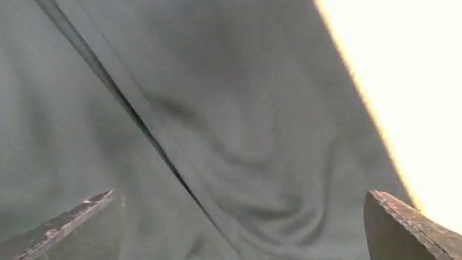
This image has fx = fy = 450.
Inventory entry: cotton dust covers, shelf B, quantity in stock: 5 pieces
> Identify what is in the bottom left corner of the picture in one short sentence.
It is one of the gripper's fingers.
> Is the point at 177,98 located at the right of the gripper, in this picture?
no
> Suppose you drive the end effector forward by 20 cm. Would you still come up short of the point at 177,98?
no
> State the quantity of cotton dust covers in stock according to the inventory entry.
5 pieces
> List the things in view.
Dark grey fabric, two gripper fingers, a bright pale area
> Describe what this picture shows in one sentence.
A close view of dark grey fabric with a diagonal seam or fold, beside a bright, pale area on the right, with gripper fingers at the two lower corners.
